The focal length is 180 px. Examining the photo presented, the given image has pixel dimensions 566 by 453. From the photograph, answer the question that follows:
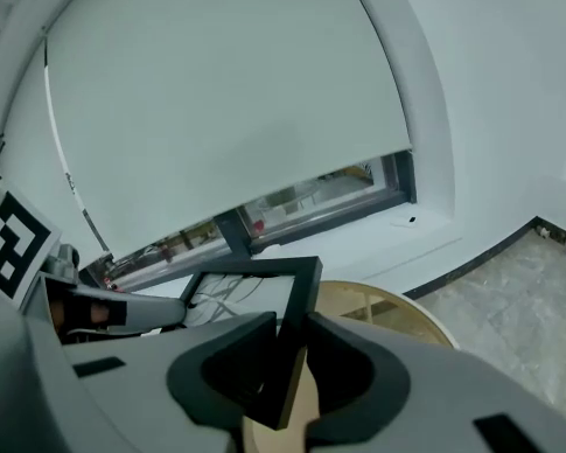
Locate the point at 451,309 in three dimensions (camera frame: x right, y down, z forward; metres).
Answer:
(0.760, 0.382, 0.560)

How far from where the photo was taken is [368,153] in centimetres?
61.9

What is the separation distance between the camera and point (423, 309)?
10.89 inches

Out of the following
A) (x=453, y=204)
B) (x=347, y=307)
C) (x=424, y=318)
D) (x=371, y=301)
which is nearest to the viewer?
(x=424, y=318)

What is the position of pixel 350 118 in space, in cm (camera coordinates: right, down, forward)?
(24.6, -40.4, 57.1)

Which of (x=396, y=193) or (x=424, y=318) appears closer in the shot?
(x=424, y=318)

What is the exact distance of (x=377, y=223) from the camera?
2.408ft

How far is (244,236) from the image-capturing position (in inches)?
34.74

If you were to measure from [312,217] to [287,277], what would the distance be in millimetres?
819

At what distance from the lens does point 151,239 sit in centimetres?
79.2

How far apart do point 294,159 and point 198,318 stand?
61.0 cm

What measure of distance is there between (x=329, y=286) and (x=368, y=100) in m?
0.672

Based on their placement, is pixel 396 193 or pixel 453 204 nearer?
pixel 453 204

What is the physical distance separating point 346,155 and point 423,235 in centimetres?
42.3

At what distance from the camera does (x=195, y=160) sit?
0.644m

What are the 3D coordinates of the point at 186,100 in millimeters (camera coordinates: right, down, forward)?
(-375, -477, 553)

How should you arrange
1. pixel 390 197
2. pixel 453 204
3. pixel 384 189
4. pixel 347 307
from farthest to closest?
pixel 384 189, pixel 390 197, pixel 453 204, pixel 347 307

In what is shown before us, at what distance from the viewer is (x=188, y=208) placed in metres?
0.723

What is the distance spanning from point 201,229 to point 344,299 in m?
0.925

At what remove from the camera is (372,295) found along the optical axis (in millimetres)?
387

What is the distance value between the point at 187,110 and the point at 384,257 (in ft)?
3.044

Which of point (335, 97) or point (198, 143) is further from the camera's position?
point (198, 143)

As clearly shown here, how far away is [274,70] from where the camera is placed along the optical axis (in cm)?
51.2
